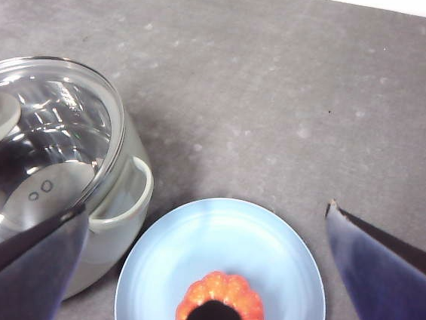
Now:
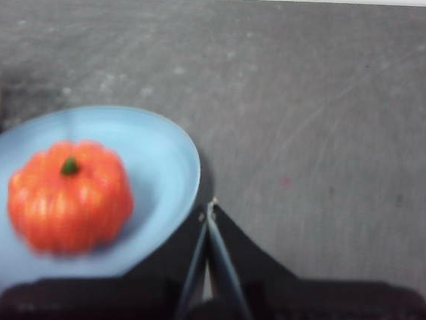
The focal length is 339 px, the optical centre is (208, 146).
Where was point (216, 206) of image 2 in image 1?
on the gripper
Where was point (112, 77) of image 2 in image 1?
[238, 133]
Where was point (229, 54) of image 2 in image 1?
[358, 113]
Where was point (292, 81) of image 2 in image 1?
[423, 175]
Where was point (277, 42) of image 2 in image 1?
[413, 100]
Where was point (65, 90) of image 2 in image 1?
[196, 146]
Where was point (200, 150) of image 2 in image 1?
[321, 260]
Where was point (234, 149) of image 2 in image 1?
hidden
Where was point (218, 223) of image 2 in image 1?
on the gripper
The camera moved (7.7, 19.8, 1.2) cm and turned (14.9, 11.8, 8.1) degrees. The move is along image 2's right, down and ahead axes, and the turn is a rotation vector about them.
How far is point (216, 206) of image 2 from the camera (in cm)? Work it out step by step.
Match in image 1: it moves with the camera, so can't triangulate
Depth ≈ 13.1 cm
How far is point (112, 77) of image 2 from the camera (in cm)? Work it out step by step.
Match in image 1: (238, 133)
Lens distortion: small
Without the rotation = (238, 133) rotated by (-14.9, -11.8, -8.1) degrees = (172, 223)
Parallax in y = 223 - 77 = 146 px
Pixels from centre = 223 - 146 = 77 px
Depth = (focal length × move down - pixels from centre × move ahead) / parallax = (339 × 19.8 - 77 × 1.2) / 146 = (6712.2 - 92.4) / 146 = 6619.8 / 146 = 45.3 cm
